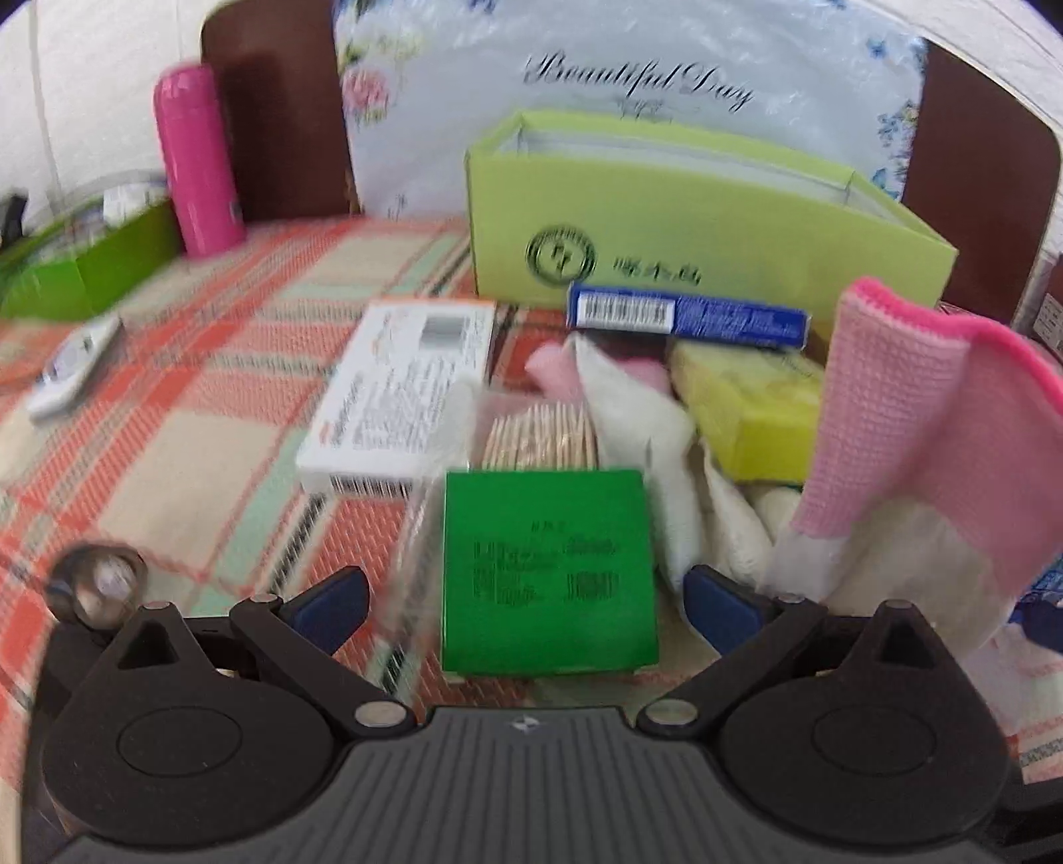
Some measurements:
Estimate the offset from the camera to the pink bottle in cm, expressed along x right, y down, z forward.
(-29.0, -30.5, 26.4)
